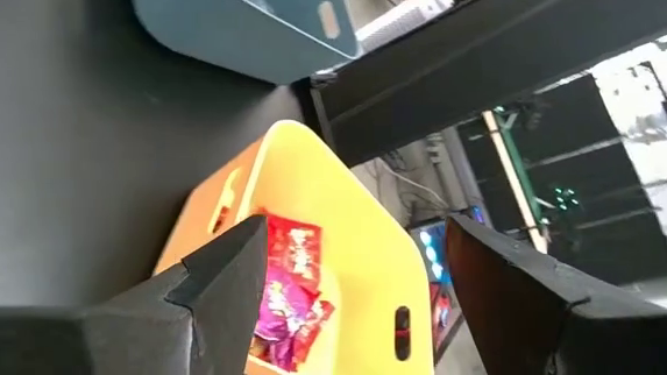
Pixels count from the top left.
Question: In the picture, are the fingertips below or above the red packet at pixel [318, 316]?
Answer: above

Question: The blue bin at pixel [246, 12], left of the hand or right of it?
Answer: left

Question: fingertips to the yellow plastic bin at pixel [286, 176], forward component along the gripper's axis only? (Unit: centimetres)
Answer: about 25.8 cm

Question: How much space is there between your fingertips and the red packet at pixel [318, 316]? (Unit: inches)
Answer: about 13.5 in

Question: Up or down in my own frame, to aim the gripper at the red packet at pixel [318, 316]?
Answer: down

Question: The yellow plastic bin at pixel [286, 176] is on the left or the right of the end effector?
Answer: left

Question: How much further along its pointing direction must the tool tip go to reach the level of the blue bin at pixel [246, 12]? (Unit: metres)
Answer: about 0.282 m

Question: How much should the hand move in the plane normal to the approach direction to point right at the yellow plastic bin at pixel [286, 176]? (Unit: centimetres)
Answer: 4.5 cm to the left / 8.6 cm down

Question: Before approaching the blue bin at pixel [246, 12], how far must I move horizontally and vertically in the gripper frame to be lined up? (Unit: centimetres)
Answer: 8.0 cm to the left / 6.8 cm up

